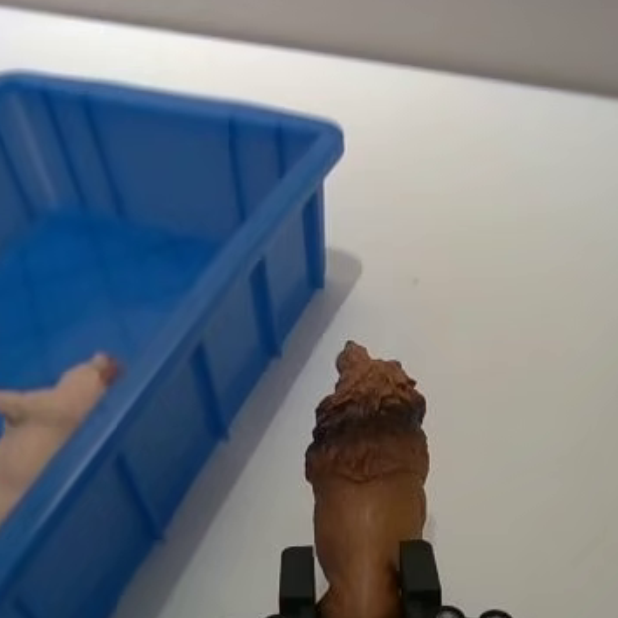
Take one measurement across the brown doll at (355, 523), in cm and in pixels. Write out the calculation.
Actual size ≈ 2.8 cm
Endpoints: (313, 523), (425, 523)
Apparent size = 425 − 313 = 112 px
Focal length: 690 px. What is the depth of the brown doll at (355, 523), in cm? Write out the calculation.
Depth = focal length × actual size / apparent size = 690 × 2.8 / 112 = 17.2 cm
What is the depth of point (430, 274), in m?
0.327
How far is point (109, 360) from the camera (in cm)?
26.0
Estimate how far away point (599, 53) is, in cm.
43.0
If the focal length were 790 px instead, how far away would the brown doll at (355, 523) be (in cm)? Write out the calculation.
Depth = focal length × actual size / apparent size = 790 × 2.8 / 112 = 19.8 cm
